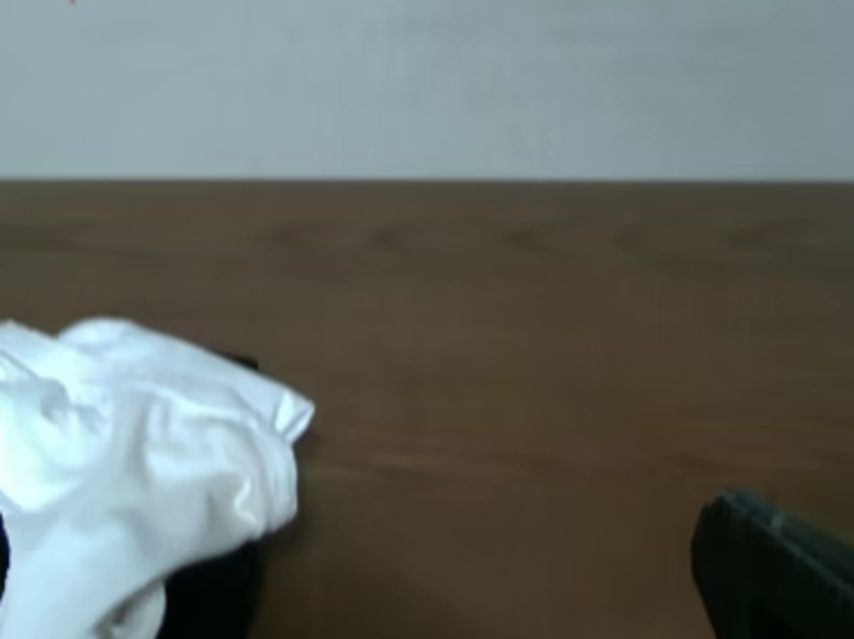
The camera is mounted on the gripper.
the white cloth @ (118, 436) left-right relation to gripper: left
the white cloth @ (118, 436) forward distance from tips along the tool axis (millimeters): 183
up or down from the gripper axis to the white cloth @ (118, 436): down
